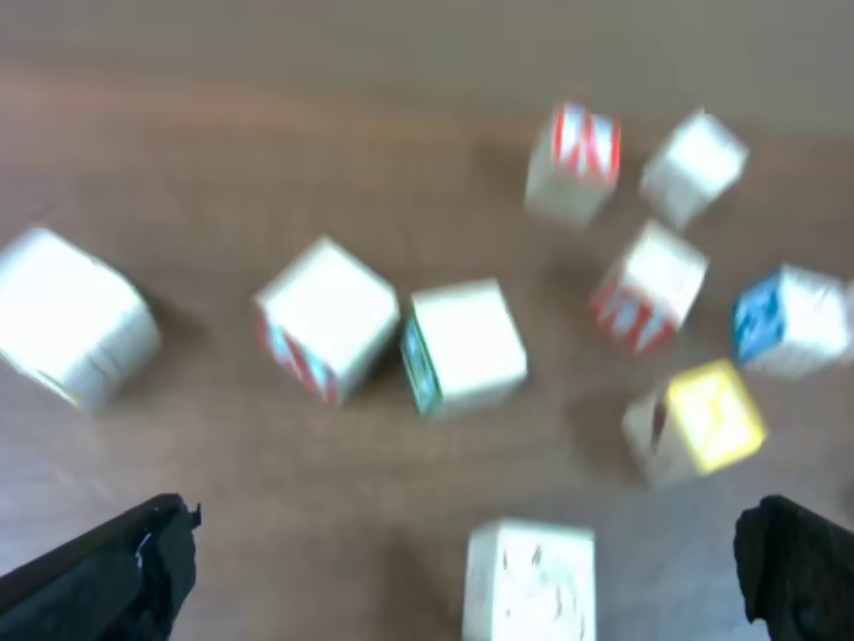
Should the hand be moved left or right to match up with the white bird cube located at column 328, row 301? left
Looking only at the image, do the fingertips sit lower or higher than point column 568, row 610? higher
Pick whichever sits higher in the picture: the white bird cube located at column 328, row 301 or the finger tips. the white bird cube located at column 328, row 301
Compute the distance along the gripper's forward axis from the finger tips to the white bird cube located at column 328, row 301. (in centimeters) 8.9
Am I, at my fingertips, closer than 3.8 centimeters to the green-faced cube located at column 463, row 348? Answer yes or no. no
